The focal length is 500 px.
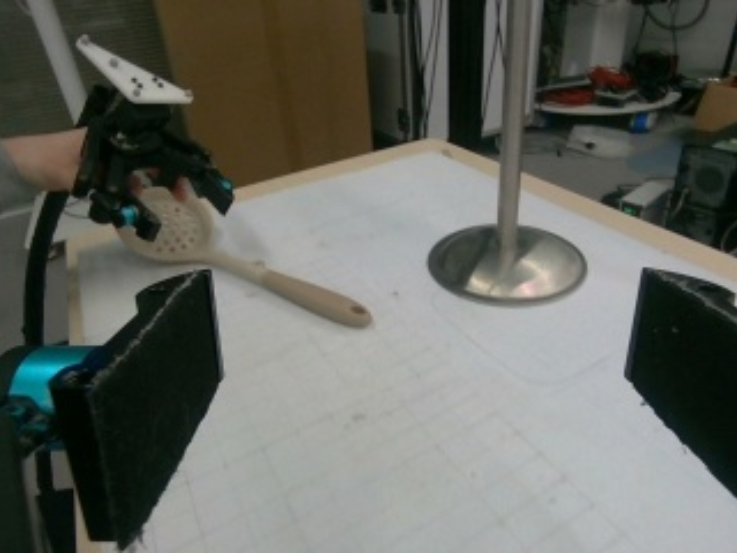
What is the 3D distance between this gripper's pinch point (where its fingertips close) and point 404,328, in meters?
0.30

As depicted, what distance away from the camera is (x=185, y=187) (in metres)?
0.50

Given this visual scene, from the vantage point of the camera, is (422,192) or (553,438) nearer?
(553,438)

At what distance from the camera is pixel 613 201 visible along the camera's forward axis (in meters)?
2.07

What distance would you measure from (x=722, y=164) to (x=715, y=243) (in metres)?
0.26

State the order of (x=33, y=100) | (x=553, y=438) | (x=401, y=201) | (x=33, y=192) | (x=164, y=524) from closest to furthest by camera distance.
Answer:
(x=164, y=524), (x=553, y=438), (x=33, y=192), (x=401, y=201), (x=33, y=100)

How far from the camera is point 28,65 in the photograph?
2340 mm

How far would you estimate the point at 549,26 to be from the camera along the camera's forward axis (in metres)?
3.17

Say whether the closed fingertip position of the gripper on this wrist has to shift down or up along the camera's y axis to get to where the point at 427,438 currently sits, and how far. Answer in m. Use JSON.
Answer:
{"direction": "down", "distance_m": 0.095}

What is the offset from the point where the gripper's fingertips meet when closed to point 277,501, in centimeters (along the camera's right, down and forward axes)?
(-6.1, 12.2, 17.4)

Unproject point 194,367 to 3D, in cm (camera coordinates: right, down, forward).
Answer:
(-2.9, 1.5, 8.5)

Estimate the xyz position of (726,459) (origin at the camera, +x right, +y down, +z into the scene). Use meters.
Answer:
(0.052, 0.027, 0.072)

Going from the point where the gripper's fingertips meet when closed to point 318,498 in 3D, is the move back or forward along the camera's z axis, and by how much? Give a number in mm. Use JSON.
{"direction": "forward", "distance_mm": 173}

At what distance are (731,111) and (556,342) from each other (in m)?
2.75

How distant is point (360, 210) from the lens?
611mm

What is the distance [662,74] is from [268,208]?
132.98 inches

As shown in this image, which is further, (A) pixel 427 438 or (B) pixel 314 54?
(B) pixel 314 54

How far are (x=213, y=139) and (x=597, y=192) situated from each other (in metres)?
1.70

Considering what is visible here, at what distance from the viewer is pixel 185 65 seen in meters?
1.81

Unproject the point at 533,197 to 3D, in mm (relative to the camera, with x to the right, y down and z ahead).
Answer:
(197, -95, 599)

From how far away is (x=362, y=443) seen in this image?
0.32 meters

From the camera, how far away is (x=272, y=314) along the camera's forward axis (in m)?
0.44

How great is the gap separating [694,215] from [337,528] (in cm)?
176.3

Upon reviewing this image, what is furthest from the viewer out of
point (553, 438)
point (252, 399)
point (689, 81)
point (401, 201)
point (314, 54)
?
point (689, 81)

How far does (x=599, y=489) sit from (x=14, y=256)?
2.54 metres

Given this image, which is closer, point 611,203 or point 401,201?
point 401,201

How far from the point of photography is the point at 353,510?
0.910 feet
